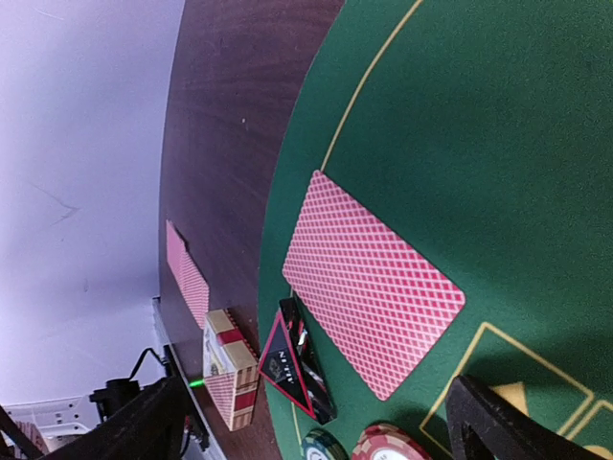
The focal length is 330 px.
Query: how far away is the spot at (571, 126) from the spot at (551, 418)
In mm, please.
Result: 83 mm
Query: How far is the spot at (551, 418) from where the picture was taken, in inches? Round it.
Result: 3 in
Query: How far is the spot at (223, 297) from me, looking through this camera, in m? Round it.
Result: 0.26 m
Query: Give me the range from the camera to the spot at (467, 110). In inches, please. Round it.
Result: 3 in
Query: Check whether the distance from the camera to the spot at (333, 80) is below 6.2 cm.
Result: No
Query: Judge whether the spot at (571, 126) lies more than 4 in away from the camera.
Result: No
